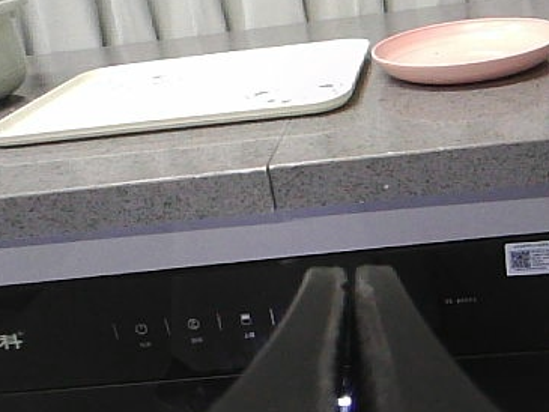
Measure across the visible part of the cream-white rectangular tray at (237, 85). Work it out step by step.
Physical span ≈ 37.7 cm
Endpoints: (16, 110), (358, 72)
Apparent span = √((358 - 16)² + (110 - 72)²) = 344 px
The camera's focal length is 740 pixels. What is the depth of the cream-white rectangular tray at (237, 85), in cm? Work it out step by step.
Distance = focal length · physical span / apparent span = 740 · 37.7 / 344 = 81.1 cm
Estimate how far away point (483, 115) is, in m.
0.632
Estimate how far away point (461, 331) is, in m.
0.645
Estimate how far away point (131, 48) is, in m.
1.188
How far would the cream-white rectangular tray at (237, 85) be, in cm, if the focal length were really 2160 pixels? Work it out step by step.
Distance = focal length · physical span / apparent span = 2160 · 37.7 / 344 = 236.7 cm
